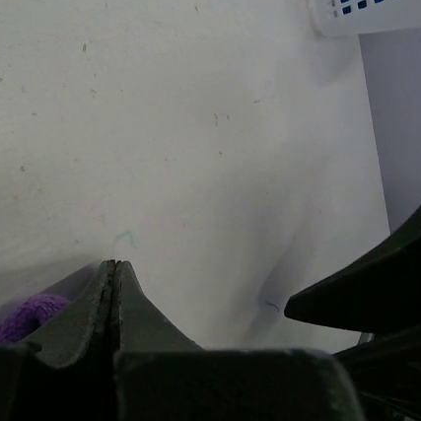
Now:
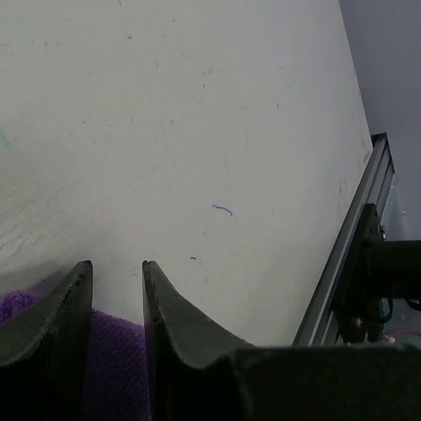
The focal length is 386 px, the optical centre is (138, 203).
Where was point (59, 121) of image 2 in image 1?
[168, 224]
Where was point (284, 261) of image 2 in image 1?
hidden
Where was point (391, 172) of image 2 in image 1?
hidden
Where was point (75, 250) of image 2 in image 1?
hidden
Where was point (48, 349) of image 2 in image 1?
on the gripper
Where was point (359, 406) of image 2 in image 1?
on the gripper
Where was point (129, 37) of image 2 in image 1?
[220, 154]
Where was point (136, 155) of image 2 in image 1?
[216, 254]
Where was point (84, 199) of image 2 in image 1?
[177, 292]
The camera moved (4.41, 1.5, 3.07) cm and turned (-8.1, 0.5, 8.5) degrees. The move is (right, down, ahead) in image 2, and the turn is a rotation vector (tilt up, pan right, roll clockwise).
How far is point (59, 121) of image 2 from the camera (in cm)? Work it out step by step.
Match in image 1: (168, 224)
Lens distortion: small
With the camera's turn undone = (168, 224) rotated by (8.1, -0.5, -8.5) degrees = (163, 165)
Parallax in x = 163 - 59 = 104 px
Pixels from centre = 163 - 138 = 25 px
Depth = (focal length × move right - pixels from centre × move ahead) / parallax = (386 × 4.41 - 25 × 3.07) / 104 = (1702.26 - 76.75) / 104 = 1625.51 / 104 = 15.6 cm
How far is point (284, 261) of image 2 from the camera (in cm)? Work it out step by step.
Match in image 1: hidden, so can't triangulate
Depth ≈ 29.8 cm
